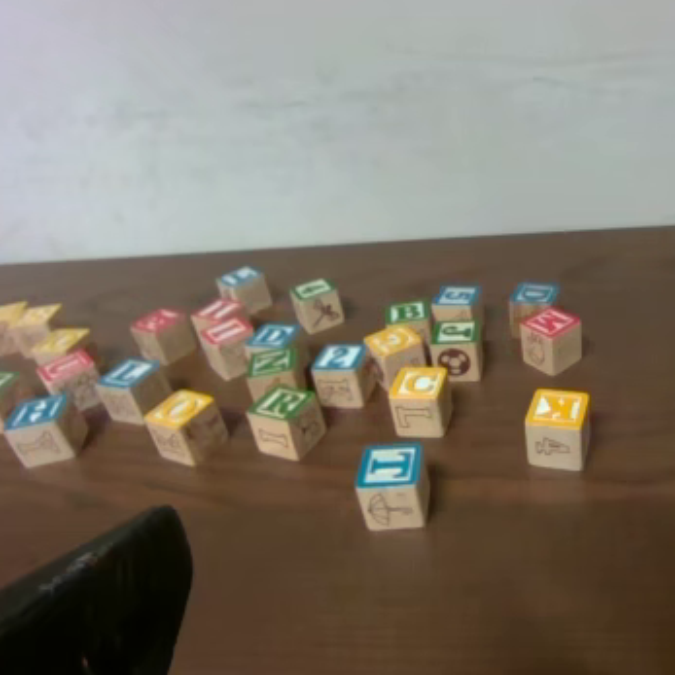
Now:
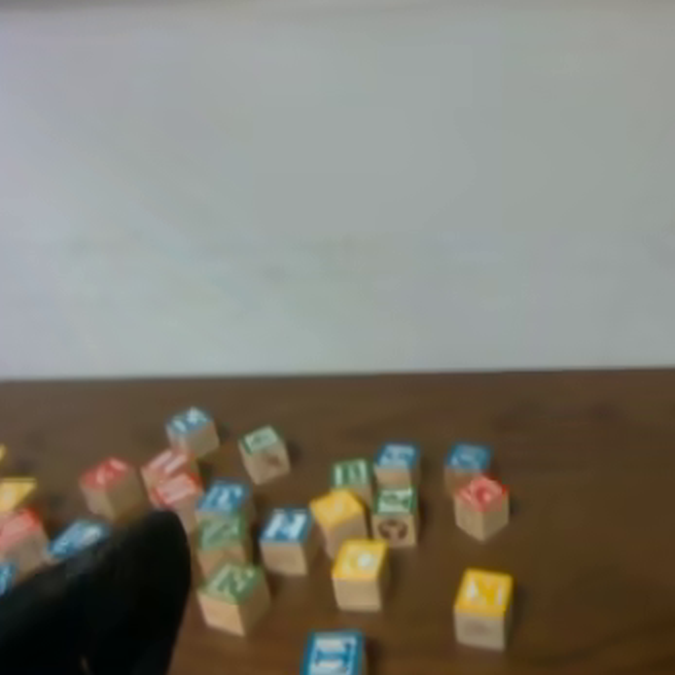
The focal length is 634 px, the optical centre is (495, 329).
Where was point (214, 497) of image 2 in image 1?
[265, 335]
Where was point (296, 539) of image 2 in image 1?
[350, 367]
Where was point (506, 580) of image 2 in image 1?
[582, 398]
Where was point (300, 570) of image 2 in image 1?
[356, 403]
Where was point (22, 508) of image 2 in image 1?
[75, 350]
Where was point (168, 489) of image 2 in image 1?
[217, 330]
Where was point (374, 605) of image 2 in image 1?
[435, 431]
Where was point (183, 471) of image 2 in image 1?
[233, 316]
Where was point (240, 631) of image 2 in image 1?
[293, 454]
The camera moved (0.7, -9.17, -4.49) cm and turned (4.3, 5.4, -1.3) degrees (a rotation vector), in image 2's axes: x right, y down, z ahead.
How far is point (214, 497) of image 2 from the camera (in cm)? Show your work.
Match in image 1: (265, 335)
Lens distortion: small
Without the rotation = (265, 335) rotated by (-4.3, -5.4, 1.3) degrees = (193, 378)
Disparity in y = 378 - 497 = -119 px
Pixels from centre = 378 - 329 = 49 px
Depth = (focal length · move down - pixels from centre · move ahead) / disparity = (634 · (-9.17) - 49 · (-4.49)) / (-119) = (-5813.78 - (-220.01)) / (-119) = -5593.77 / (-119) = 47.0 cm
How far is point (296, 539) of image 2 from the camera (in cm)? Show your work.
Match in image 1: (350, 367)
Lens distortion: small
Without the rotation = (350, 367) rotated by (-4.3, -5.4, 1.3) degrees = (283, 413)
Disparity in y = 413 - 539 = -126 px
Pixels from centre = 413 - 329 = 84 px
Depth = (focal length · move down - pixels from centre · move ahead) / disparity = (634 · (-9.17) - 84 · (-4.49)) / (-126) = (-5813.78 - (-377.16)) / (-126) = -5436.62 / (-126) = 43.1 cm
